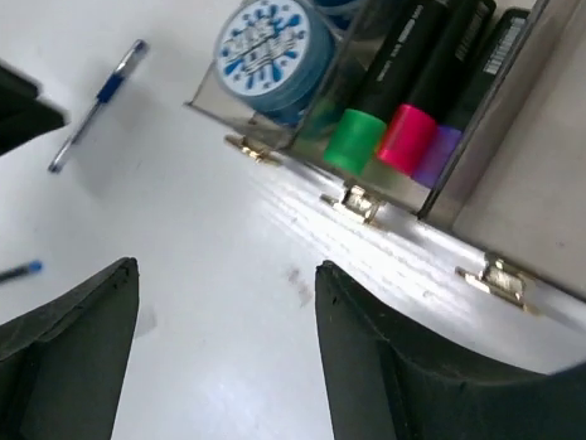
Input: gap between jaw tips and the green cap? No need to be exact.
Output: approximately 15 centimeters
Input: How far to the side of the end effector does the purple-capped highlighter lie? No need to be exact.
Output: 13 centimeters to the right
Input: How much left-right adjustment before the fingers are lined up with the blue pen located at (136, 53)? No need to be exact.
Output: 9 centimeters to the left
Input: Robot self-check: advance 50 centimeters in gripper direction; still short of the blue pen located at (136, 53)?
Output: nope
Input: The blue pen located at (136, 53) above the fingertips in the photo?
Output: yep
